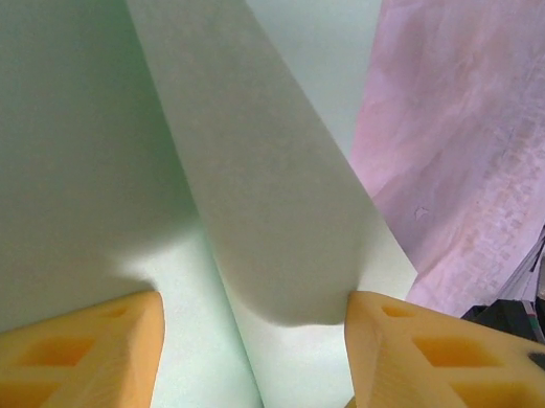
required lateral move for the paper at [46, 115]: left
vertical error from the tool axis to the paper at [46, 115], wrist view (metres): 0.050 up
